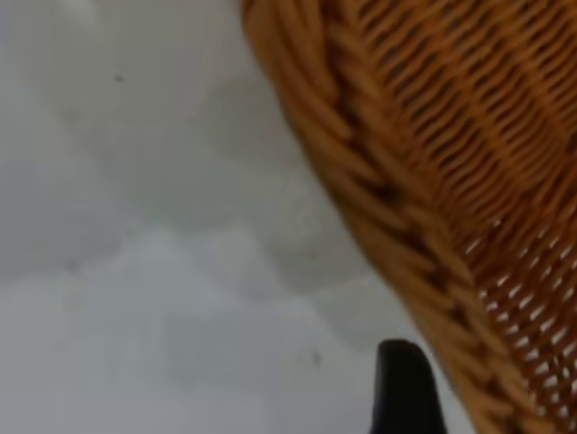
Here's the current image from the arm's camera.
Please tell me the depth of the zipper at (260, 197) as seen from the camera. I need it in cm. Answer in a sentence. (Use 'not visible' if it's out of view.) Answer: not visible
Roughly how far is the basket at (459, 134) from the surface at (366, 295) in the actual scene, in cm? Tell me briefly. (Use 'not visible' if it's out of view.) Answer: Around 6.6 cm, point to point.
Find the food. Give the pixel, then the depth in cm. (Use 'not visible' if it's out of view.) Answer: not visible
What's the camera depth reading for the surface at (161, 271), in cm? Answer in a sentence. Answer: It's about 22.3 cm away.
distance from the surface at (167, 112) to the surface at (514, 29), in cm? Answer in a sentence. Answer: I get 12.0 cm.
